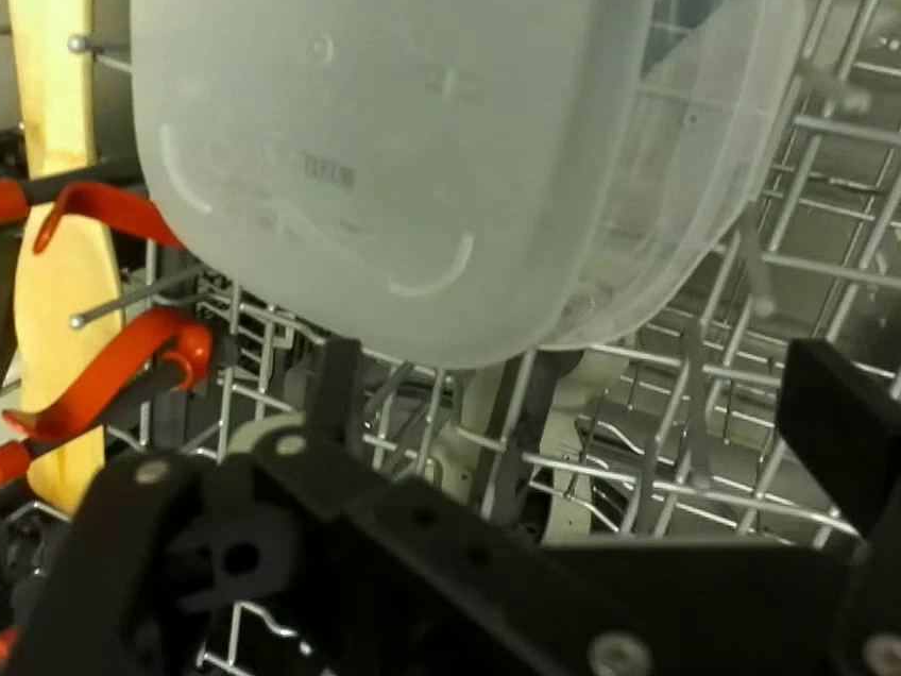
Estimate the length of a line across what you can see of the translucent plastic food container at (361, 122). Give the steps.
True span: about 16.7 cm
Edge pixels: (137, 140), (774, 140)
Apparent span = 774 - 137 = 637 px
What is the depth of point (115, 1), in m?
0.295
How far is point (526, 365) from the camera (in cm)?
27.6
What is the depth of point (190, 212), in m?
0.209
